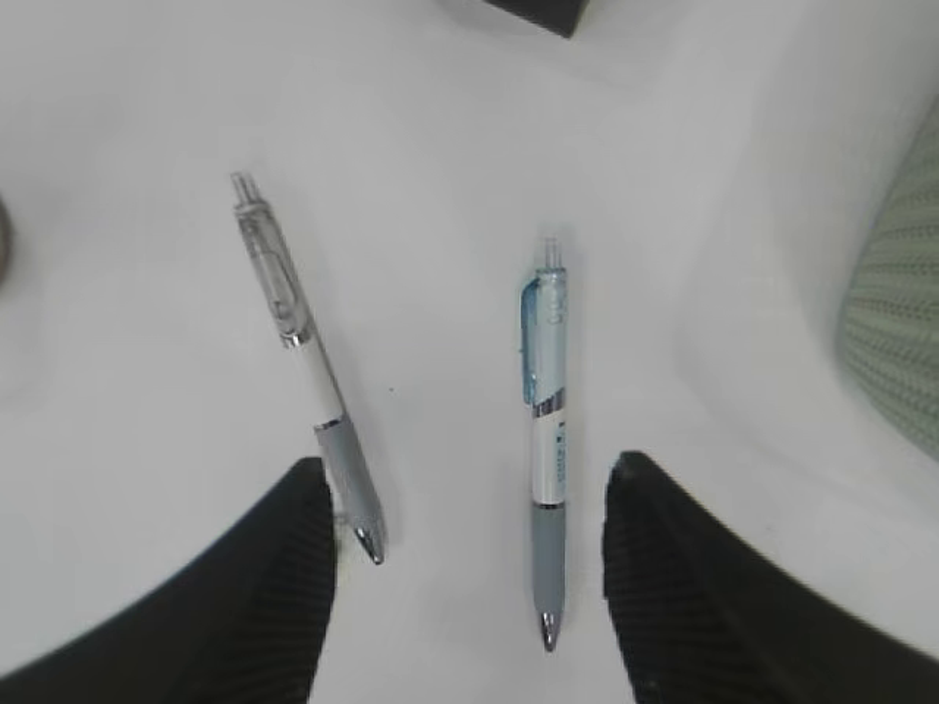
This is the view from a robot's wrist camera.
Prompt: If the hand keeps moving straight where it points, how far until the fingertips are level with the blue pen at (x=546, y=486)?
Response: About 108 mm along the axis.

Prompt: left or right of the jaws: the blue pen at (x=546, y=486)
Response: Right for the blue pen at (x=546, y=486).

